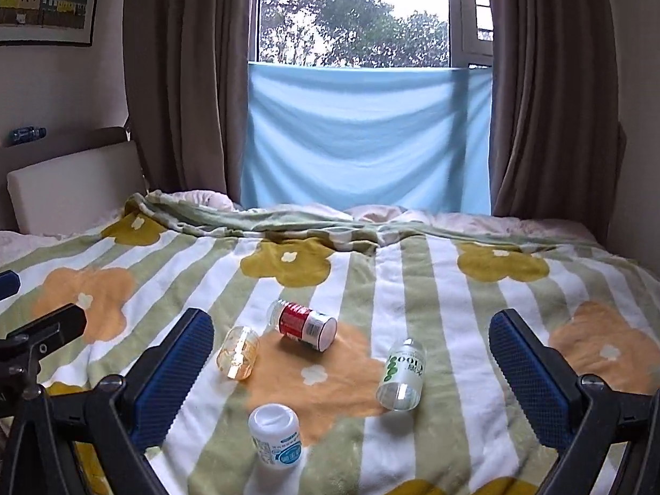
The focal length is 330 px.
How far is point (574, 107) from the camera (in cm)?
102.2
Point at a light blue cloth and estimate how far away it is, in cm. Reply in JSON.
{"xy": [367, 137], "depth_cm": 133.8}
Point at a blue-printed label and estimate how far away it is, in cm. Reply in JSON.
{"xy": [276, 438], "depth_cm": 30.8}
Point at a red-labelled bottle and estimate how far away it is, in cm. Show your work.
Position in the image: (307, 326)
Endpoints: (270, 313), (335, 337)
Size in the image = √((335 − 270)² + (337 − 313)²) = 69 px
True size ≈ 12.7 cm
Distance = focal length × true size ÷ size in the image = 330 × 12.7 ÷ 69 = 60.7 cm
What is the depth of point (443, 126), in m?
1.295
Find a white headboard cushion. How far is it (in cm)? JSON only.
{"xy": [73, 187], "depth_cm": 84.8}
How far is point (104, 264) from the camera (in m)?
0.683
